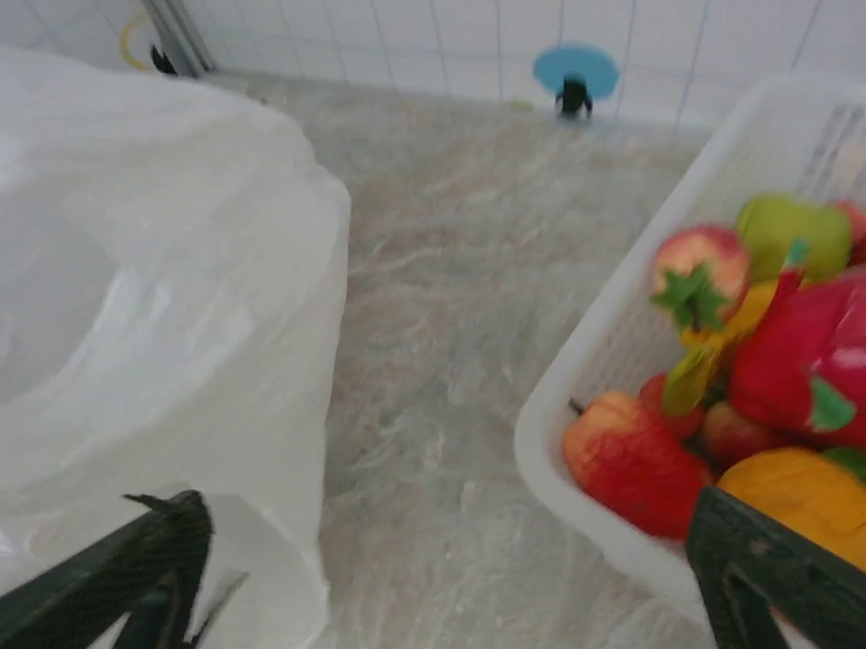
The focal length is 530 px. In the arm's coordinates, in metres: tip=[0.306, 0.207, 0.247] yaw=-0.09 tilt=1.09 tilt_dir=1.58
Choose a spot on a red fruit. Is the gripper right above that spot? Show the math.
Red fruit: pixel (627, 463)
Going straight down, the gripper lands at: (528, 642)
Error right in the image ≈ 0.055 m
Error up in the image ≈ 0.060 m
Image right, in the arm's axes = (cos(yaw), sin(yaw)) = (cos(-0.09), sin(-0.09)) = (0.996, -0.090)
Image up, in the arm's axes = (-sin(yaw), cos(yaw)) = (0.090, 0.996)
Move = error right * image right + error up * image up = 0.055 * (0.996, -0.090) + 0.060 * (0.090, 0.996) = (0.060, 0.055) m
Goal = tip + move = (0.306, 0.207) + (0.060, 0.055) = (0.366, 0.262) m
Distance to move = sqrt(0.060^2 + 0.055^2) = 0.081 m
Lined up (within 0.02 m)? 0.081 >= 0.02, so no
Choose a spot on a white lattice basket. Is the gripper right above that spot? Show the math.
White lattice basket: pixel (792, 135)
Going straight down, the gripper lands at: (528, 642)
Error right in the image ≈ 0.223 m
Error up in the image ≈ 0.308 m
Image right, in the arm's axes = (cos(yaw), sin(yaw)) = (cos(-0.09), sin(-0.09)) = (0.996, -0.090)
Image up, in the arm's axes = (-sin(yaw), cos(yaw)) = (0.090, 0.996)
Move = error right * image right + error up * image up = 0.223 * (0.996, -0.090) + 0.308 * (0.090, 0.996) = (0.250, 0.287) m
Goal = tip + move = (0.306, 0.207) + (0.250, 0.287) = (0.556, 0.494) m
Distance to move = sqrt(0.250^2 + 0.287^2) = 0.381 m
Lined up (within 0.02 m)? 0.381 >= 0.02, so no
